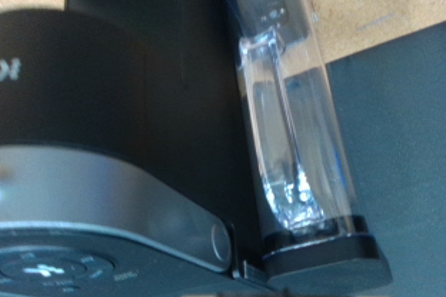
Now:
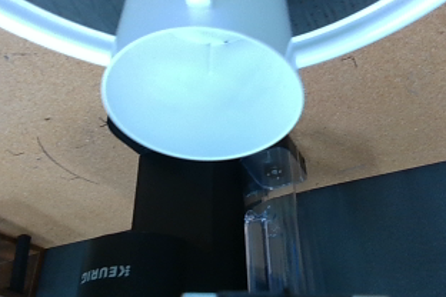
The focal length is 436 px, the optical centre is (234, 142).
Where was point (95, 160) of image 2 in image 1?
hidden
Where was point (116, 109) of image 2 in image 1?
out of view
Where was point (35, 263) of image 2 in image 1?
out of view
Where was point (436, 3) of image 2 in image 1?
out of view
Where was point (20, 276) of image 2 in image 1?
out of view
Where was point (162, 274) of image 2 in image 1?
[91, 80]
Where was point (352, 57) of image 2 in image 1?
out of view
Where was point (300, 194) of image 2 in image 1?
[302, 75]
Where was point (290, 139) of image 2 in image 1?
out of view
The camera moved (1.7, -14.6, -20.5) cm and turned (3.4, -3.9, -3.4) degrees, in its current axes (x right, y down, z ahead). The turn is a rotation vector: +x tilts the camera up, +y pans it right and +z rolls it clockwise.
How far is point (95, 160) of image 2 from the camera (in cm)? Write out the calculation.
Match in image 1: hidden, so can't triangulate
Depth ≈ 69.7 cm
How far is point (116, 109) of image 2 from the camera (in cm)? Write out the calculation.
Match in image 1: out of view, so can't triangulate
Depth ≈ 16.6 cm
